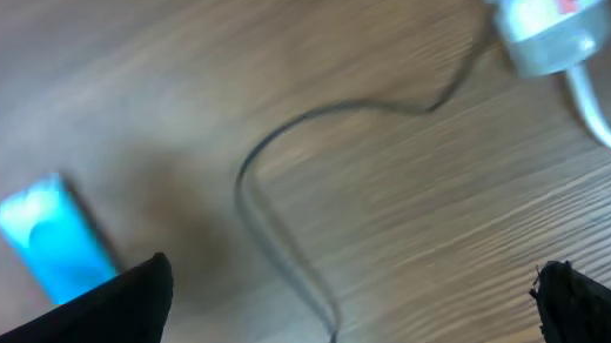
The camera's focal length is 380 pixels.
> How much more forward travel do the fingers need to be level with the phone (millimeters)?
190
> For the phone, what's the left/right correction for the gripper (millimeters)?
left 268
